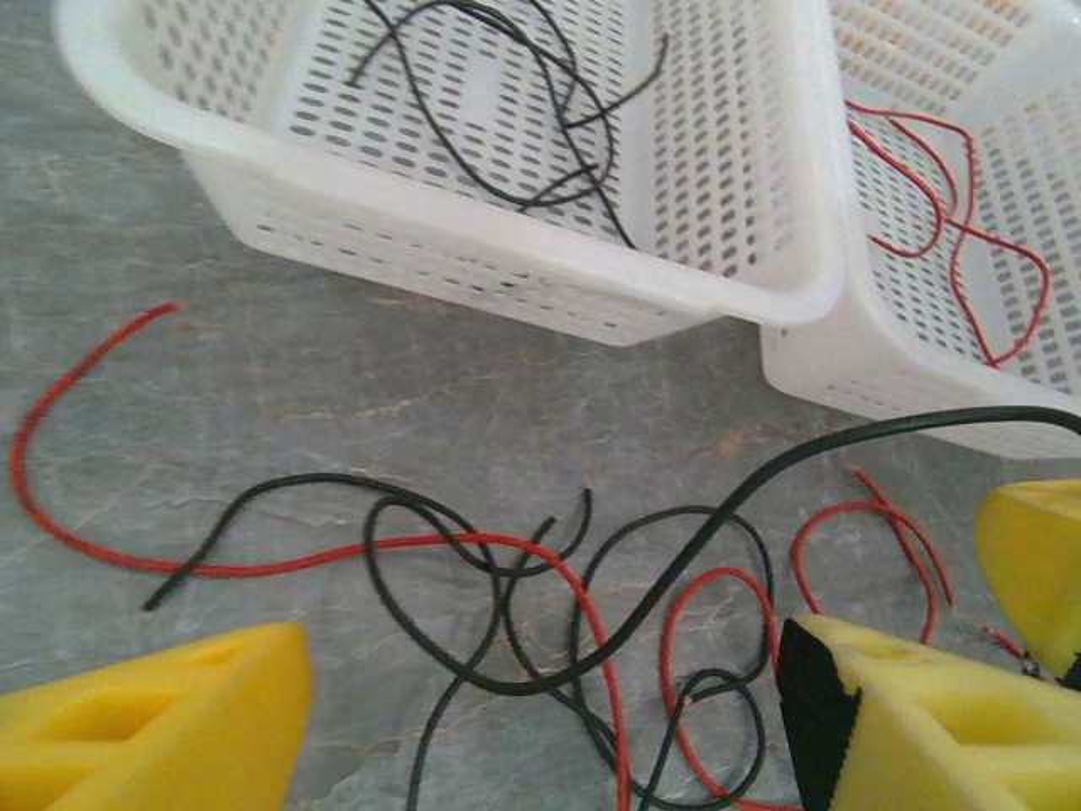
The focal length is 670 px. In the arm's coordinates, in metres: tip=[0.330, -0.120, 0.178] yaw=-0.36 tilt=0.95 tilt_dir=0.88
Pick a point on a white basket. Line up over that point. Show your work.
White basket: at (325, 173)
Going straight down, the gripper lands at: (352, 688)
Gap right in the image ≈ -0.038 m
Gap up in the image ≈ 0.129 m
Image right, in the arm's axes = (cos(yaw), sin(yaw)) = (cos(-0.36), sin(-0.36)) = (0.936, -0.352)
Image up, in the arm's axes = (-sin(yaw), cos(yaw)) = (0.352, 0.936)
Move = gap right * image right + gap up * image up = -0.038 * (0.936, -0.352) + 0.129 * (0.352, 0.936) = (0.010, 0.134) m
New position = tip + move = (0.330, -0.120) + (0.010, 0.134) = (0.340, 0.014) m
Distance to move = sqrt(0.010^2 + 0.134^2) = 0.134 m
Already lined up (within 0.02 m)? 0.134 >= 0.02, so no
